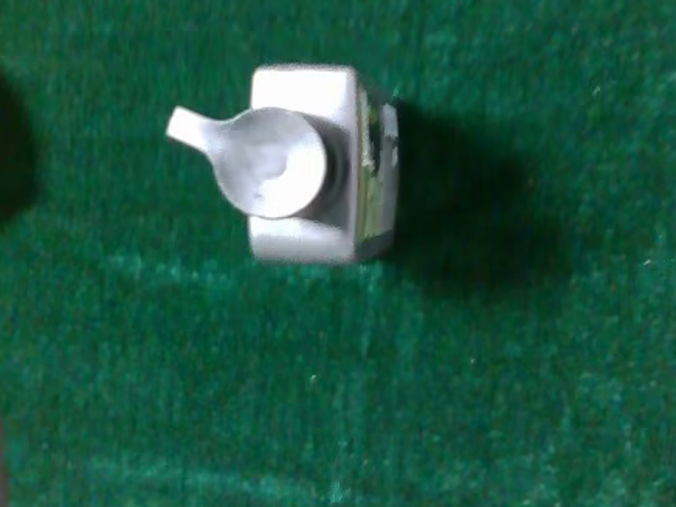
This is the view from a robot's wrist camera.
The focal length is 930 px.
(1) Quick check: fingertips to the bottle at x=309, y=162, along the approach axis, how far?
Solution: 14.1 centimeters
